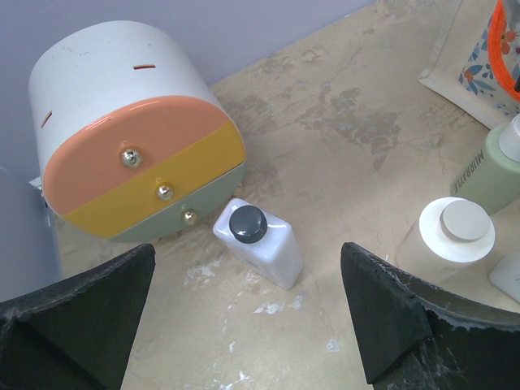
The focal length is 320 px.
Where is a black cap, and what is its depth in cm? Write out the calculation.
Location: (248, 223)
Edge pixels: (248, 205), (248, 243)
Span in the image = 243 - 205 = 38 px
Physical span ≈ 3.6 cm
Depth = focal length · physical span / span in the image = 320 · 3.6 / 38 = 30.3 cm
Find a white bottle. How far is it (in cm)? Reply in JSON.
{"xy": [452, 236], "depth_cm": 28.9}
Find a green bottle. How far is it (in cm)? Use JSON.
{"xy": [488, 182], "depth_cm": 37.0}
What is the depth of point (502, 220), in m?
0.426
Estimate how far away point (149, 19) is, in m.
0.502
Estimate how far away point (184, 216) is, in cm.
44.6
